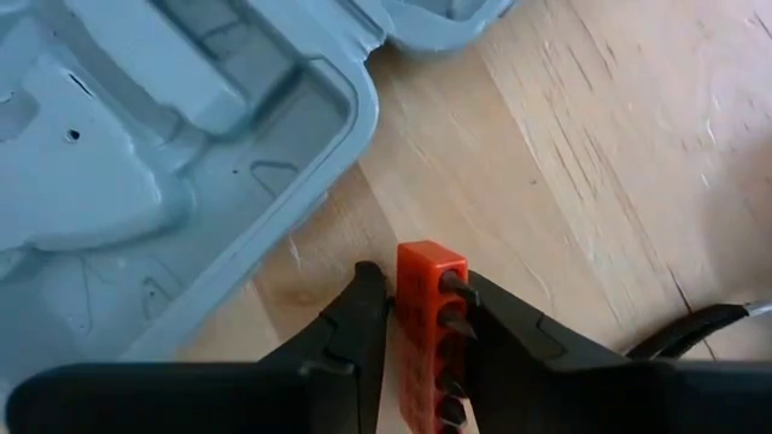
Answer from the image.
What is the fingertip distance to the red bit holder seen at (436,294) (cm)? A rough figure will do. 2 cm
